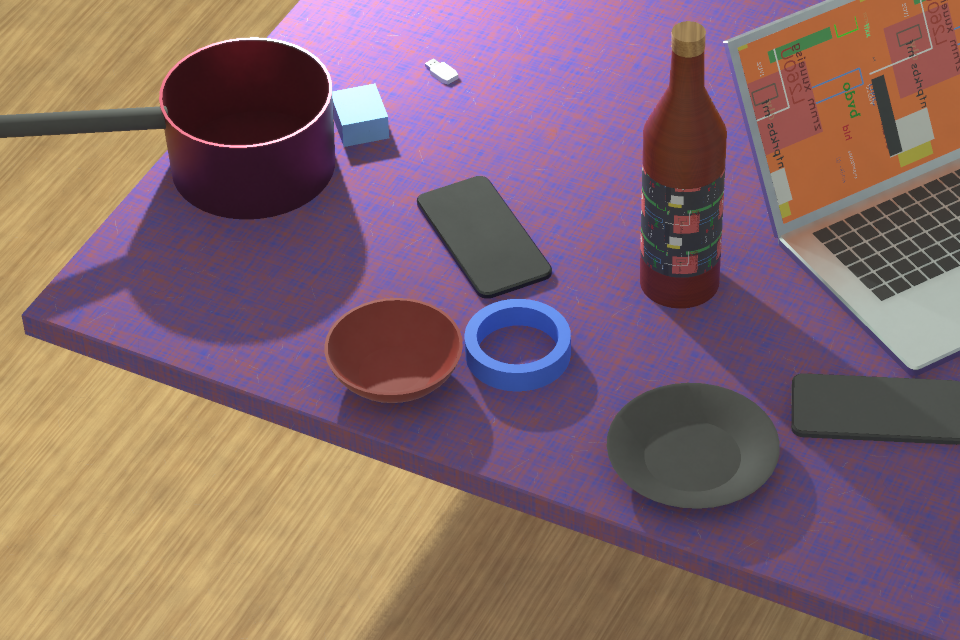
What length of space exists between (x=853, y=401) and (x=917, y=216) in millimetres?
258

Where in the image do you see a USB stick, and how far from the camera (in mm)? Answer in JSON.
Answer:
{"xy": [442, 71], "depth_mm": 2863}

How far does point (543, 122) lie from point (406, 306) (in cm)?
33.1

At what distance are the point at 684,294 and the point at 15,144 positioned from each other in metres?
1.656

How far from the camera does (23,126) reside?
264.6cm

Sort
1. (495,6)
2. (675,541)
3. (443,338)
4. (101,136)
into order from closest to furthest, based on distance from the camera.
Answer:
1. (675,541)
2. (443,338)
3. (495,6)
4. (101,136)

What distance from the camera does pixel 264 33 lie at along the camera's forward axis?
13.664 ft

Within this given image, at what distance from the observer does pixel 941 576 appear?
7.759 ft

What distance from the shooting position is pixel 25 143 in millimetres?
3993

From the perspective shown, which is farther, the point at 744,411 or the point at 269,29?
the point at 269,29

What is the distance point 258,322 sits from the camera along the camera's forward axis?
261.0cm

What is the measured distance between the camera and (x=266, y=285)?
8.683 ft

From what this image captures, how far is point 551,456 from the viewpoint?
8.125 feet

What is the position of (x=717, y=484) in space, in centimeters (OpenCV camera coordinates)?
(21.0, 14.6, 244.2)

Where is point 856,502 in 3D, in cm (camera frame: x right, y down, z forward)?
(33.1, 16.1, 242.8)

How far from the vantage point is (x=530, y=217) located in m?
2.708

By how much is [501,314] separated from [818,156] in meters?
0.353

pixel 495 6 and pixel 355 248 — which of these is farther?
pixel 495 6

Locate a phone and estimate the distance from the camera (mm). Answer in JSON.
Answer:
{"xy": [484, 237], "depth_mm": 2676}
